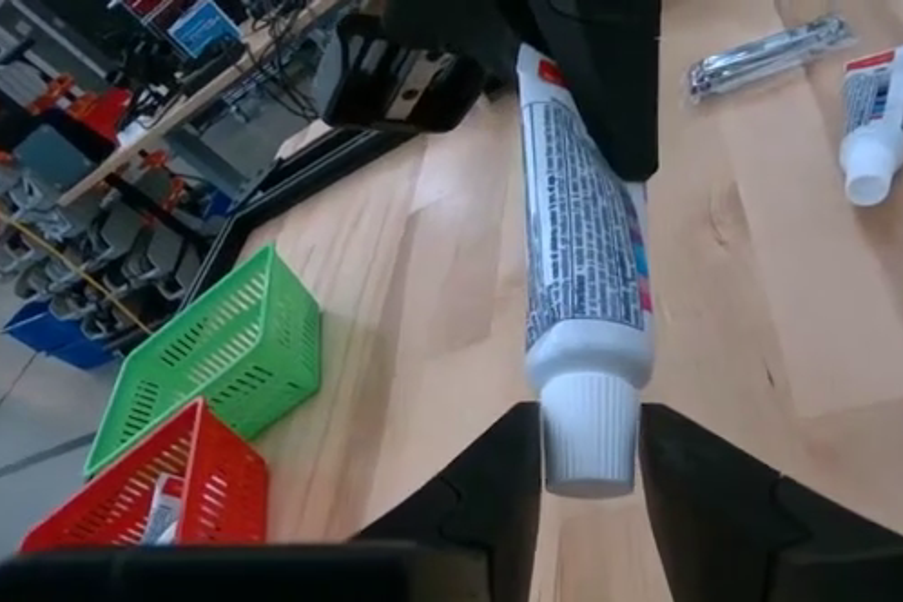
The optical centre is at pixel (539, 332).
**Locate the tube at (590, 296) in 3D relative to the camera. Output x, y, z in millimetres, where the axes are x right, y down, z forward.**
(10, -7, 112)

